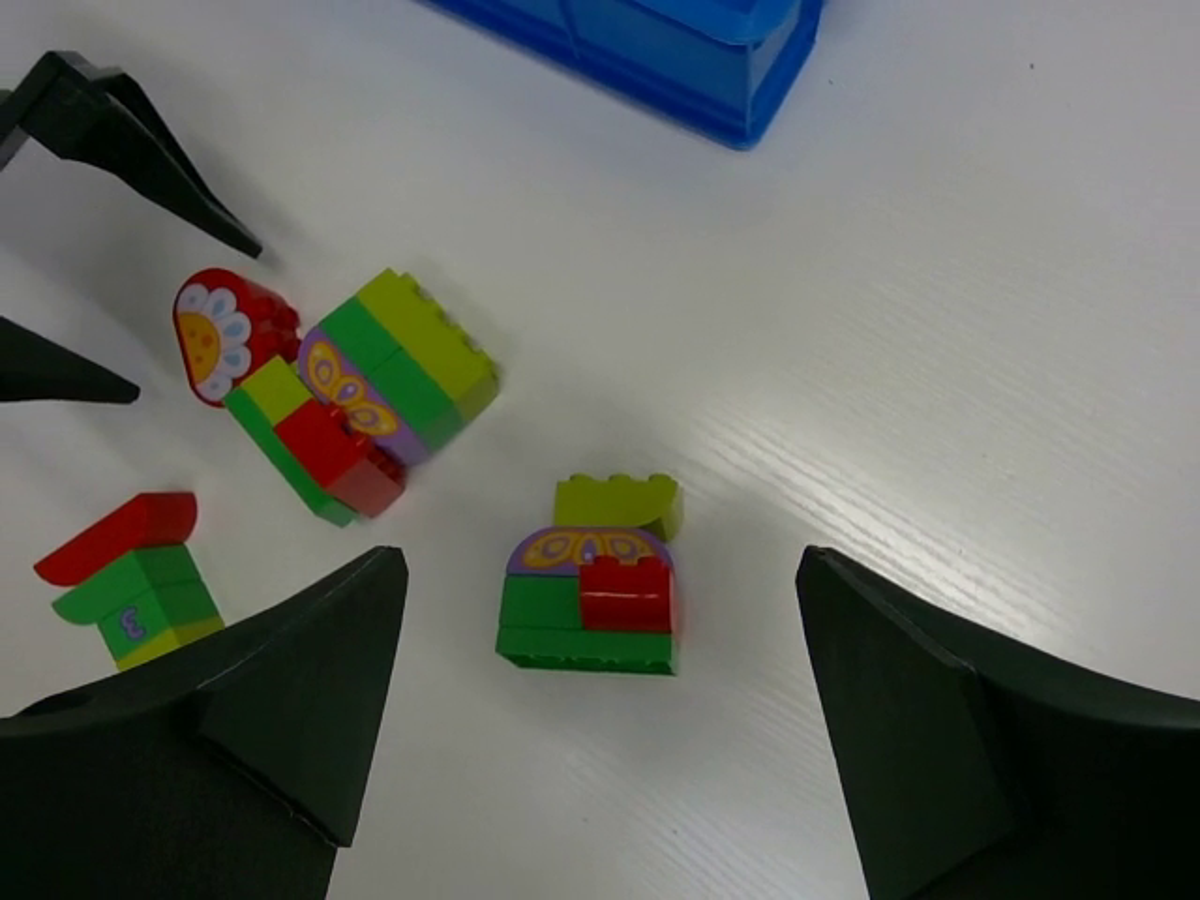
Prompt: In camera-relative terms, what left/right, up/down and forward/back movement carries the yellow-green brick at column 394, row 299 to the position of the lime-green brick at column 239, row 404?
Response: Left: 2in; down: 2in; back: 0in.

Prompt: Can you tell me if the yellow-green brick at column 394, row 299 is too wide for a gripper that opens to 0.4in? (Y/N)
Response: Y.

